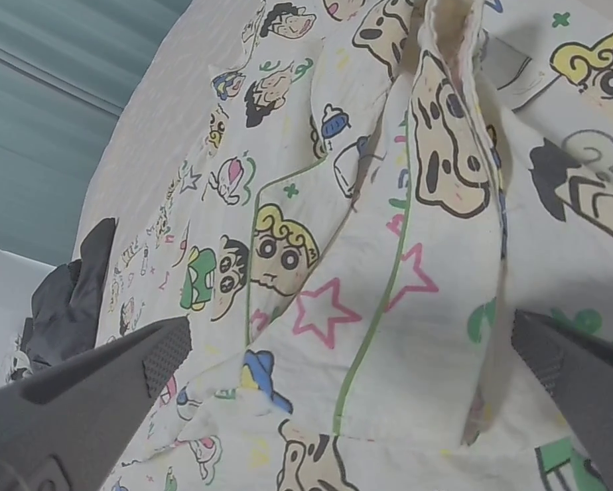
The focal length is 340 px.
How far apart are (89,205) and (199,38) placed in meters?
0.945

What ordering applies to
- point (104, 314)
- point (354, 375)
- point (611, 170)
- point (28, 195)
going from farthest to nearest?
point (28, 195), point (104, 314), point (354, 375), point (611, 170)

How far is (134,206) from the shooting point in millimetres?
556

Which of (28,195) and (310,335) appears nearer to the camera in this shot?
(310,335)

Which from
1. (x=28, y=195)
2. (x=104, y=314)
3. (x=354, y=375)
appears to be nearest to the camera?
(x=354, y=375)

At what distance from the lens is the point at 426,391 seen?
97 mm

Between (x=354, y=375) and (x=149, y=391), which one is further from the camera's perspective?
(x=354, y=375)

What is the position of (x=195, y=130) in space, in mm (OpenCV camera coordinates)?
(-140, -136, 401)

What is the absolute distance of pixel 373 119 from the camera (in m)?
0.157

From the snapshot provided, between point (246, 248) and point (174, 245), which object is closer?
point (246, 248)

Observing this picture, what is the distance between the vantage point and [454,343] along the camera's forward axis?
97 mm

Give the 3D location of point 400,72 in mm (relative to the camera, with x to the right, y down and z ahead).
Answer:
(45, -81, 145)

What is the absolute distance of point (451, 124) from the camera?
9.5 cm

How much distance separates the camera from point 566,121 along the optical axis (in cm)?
8.5

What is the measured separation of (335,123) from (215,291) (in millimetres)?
131

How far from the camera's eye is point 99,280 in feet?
1.966

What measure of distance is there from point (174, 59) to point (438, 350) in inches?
34.93

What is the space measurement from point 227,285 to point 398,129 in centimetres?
14.2

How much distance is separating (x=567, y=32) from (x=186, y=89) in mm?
554

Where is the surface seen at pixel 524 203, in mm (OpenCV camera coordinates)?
(64, -10, 90)

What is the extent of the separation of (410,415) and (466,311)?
34mm

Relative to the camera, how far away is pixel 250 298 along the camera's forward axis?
0.177 meters

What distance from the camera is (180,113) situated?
49.3cm
